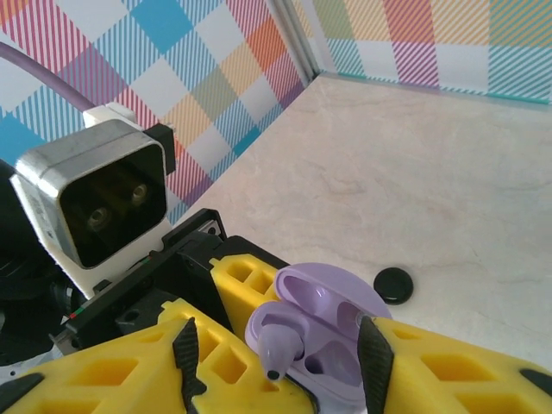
Would a stick that only spans the distance from the camera to the black round disc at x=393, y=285 be long enough to touch the earbud at x=280, y=345 from the camera?
Yes.
If tape were laid horizontally from the left edge of the picture, which would it reach using less tape, the black round disc or the earbud at x=280, y=345?
The earbud.
As the camera sees it, on which side, left or right, is the black round disc free to be touched without a sideways swipe also catching the earbud at x=280, y=345?
Right.
